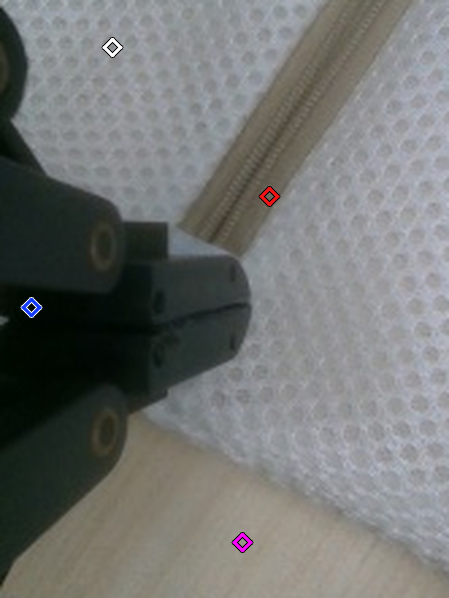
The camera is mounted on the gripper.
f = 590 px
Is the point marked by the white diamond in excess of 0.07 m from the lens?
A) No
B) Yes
B
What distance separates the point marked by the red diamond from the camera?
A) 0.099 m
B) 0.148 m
A
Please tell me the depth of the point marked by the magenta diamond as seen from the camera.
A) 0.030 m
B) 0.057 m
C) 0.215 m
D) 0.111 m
D
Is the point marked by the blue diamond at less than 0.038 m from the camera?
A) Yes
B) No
B
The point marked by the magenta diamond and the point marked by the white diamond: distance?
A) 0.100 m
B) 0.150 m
A
